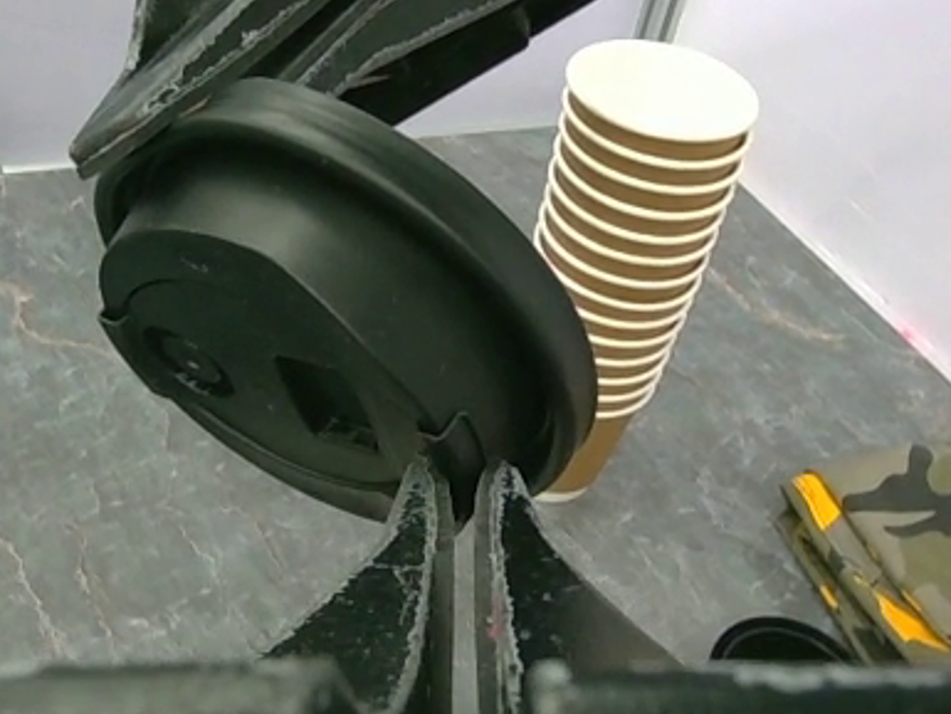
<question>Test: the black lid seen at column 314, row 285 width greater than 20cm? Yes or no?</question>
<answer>no</answer>
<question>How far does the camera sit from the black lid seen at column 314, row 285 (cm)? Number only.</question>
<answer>12.8</answer>
